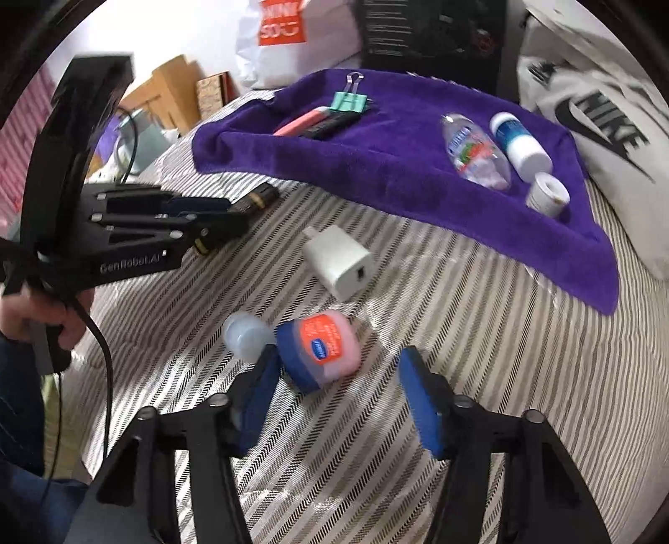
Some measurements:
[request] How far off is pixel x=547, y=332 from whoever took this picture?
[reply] Around 0.115 metres.
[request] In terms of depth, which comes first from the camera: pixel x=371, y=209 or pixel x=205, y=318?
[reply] That's pixel x=205, y=318.
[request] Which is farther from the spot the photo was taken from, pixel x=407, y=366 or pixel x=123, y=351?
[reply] Pixel x=123, y=351 is further.
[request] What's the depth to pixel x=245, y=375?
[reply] Roughly 0.089 metres from the viewpoint.
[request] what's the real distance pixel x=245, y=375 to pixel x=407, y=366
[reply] The distance is about 0.067 metres.
